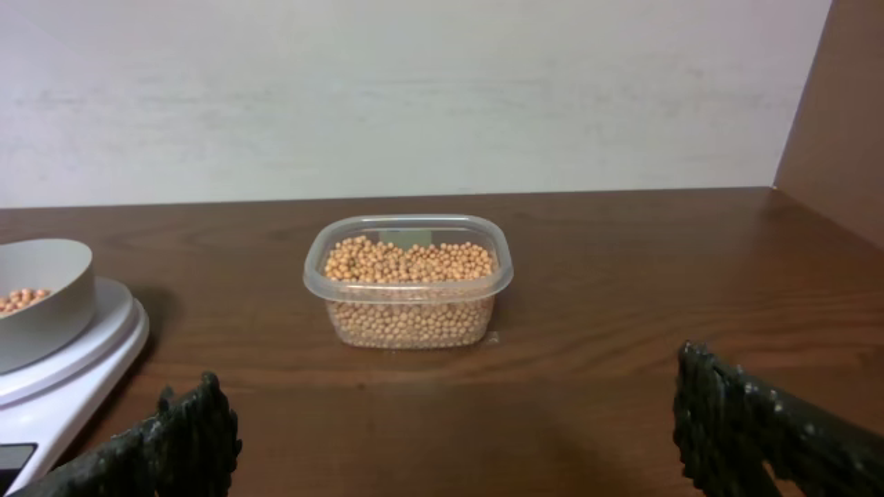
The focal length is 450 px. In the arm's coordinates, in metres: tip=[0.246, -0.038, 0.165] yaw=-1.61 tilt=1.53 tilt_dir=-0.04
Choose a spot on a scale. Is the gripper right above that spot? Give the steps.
Scale: at (53, 391)
Where the gripper would land: below the picture
Gap right in the picture ~ -0.258 m
Gap up in the picture ~ 0.151 m
Picture right, in the arm's axes = (cos(yaw), sin(yaw)) = (cos(-1.61), sin(-1.61)) = (-0.039, -0.999)
Picture up, in the arm's axes = (-sin(yaw), cos(yaw)) = (0.999, -0.039)
Move = gap right * picture right + gap up * picture up = -0.258 * (-0.039, -0.999) + 0.151 * (0.999, -0.039) = (0.161, 0.252) m
Target = tip + move = (0.246, -0.038) + (0.161, 0.252) = (0.407, 0.214) m
Distance to move = sqrt(0.161**2 + 0.252**2) = 0.299 m
Lined up (within 0.02 m)? 0.299 >= 0.02, so no
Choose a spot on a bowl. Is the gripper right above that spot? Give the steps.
Bowl: at (47, 264)
Where the gripper would land: below the picture
Gap right in the picture ~ -0.319 m
Gap up in the picture ~ 0.244 m
Picture right, in the arm's axes = (cos(yaw), sin(yaw)) = (cos(-1.61), sin(-1.61)) = (-0.039, -0.999)
Picture up, in the arm's axes = (-sin(yaw), cos(yaw)) = (0.999, -0.039)
Move = gap right * picture right + gap up * picture up = -0.319 * (-0.039, -0.999) + 0.244 * (0.999, -0.039) = (0.256, 0.309) m
Target = tip + move = (0.246, -0.038) + (0.256, 0.309) = (0.502, 0.271) m
Distance to move = sqrt(0.256**2 + 0.309**2) = 0.401 m
Lined up (within 0.02 m)? 0.401 >= 0.02, so no
